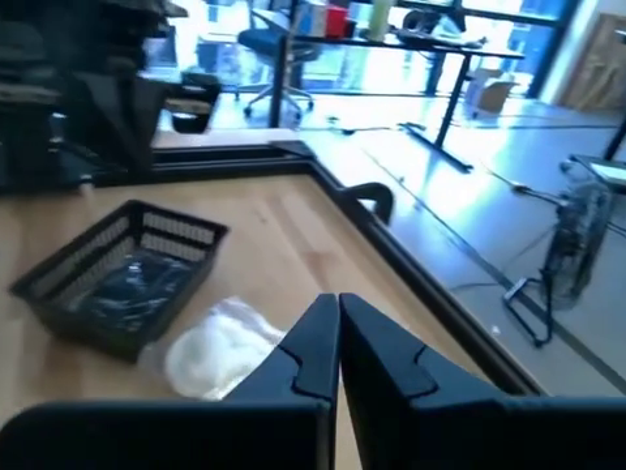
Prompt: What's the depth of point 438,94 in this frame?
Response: Point 438,94 has a depth from the camera of 4190 millimetres.

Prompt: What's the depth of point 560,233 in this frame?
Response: Point 560,233 has a depth from the camera of 1544 millimetres.

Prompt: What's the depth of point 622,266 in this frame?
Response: Point 622,266 has a depth from the camera of 2222 millimetres.

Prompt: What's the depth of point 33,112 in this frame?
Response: Point 33,112 has a depth from the camera of 444 millimetres.

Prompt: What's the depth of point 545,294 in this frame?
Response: Point 545,294 has a depth from the camera of 1550 millimetres.

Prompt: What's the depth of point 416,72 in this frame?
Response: Point 416,72 has a depth from the camera of 3965 millimetres.

